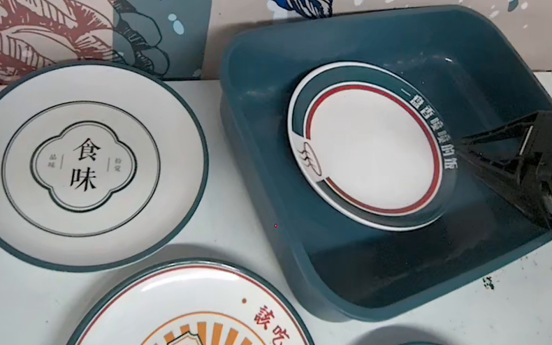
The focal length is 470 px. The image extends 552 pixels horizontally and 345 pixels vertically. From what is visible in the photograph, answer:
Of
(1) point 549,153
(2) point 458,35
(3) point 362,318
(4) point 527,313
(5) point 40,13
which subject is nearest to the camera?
(3) point 362,318

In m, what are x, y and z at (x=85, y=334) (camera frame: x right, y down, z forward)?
(-0.124, 0.097, 0.324)

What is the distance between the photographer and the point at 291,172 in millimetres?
441

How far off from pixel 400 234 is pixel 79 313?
0.276m

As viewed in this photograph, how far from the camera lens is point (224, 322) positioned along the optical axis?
14.32 inches

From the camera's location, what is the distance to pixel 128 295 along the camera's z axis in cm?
34.3

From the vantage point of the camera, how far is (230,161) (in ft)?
1.424

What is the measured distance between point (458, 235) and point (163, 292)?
0.281 meters

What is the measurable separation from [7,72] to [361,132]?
33.3 centimetres

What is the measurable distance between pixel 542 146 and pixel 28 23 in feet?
1.381

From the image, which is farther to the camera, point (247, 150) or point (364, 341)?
point (364, 341)

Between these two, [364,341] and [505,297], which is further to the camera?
[505,297]

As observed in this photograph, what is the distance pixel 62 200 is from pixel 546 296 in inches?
17.57

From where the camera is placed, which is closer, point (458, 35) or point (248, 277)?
point (248, 277)

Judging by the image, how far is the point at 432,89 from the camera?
1.814 feet

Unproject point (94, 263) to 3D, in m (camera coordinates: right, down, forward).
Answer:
(-0.129, 0.058, 0.347)

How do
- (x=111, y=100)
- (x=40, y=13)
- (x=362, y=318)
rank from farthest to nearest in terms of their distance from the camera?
(x=111, y=100), (x=40, y=13), (x=362, y=318)

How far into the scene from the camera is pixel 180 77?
0.480m

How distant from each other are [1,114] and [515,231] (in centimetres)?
47.4

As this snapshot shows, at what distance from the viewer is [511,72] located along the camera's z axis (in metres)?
0.521

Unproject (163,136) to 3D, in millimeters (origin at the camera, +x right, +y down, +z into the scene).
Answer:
(-99, -32, 416)

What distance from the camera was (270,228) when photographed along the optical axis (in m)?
0.382

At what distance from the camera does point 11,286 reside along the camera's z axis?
0.335 metres
